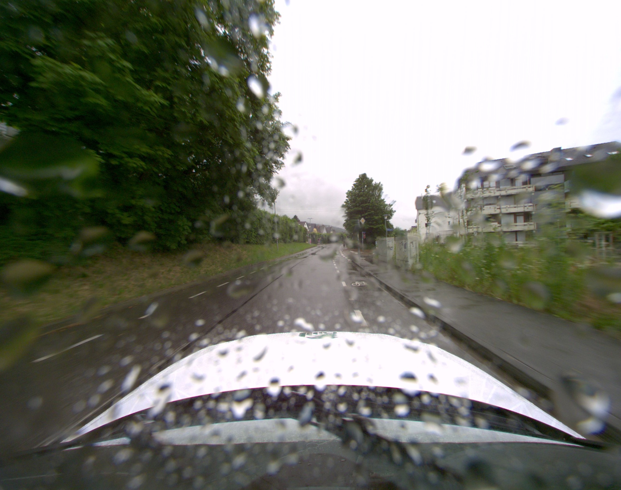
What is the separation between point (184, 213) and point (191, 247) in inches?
116

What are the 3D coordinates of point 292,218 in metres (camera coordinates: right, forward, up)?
(-4.72, 48.48, 5.18)

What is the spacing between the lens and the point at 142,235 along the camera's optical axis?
10.1 metres

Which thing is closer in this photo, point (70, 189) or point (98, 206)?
point (70, 189)

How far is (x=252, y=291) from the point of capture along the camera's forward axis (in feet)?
24.5

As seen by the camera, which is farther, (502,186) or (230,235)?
(502,186)

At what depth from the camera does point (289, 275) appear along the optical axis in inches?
432

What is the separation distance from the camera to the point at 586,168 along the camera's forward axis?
31869 mm

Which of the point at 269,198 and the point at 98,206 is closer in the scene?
the point at 98,206

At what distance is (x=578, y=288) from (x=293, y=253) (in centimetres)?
3059

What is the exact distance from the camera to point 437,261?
909cm

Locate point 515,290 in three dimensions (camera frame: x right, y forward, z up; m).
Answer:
(4.60, 5.34, -1.07)

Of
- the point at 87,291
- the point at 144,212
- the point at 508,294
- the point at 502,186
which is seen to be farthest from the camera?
the point at 502,186

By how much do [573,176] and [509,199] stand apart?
7607 mm

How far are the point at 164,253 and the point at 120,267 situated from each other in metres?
3.07

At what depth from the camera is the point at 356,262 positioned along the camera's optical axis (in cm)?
1578

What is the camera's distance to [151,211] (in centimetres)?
1009

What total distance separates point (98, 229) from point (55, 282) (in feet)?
9.14

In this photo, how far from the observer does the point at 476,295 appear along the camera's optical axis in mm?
5707

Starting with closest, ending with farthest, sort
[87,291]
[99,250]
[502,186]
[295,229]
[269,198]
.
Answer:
[87,291] < [99,250] < [269,198] < [502,186] < [295,229]

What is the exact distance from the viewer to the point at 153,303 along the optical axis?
7772 millimetres

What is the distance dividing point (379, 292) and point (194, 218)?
38.6 ft

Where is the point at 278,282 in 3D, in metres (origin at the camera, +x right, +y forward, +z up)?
(-1.39, 8.99, -1.48)
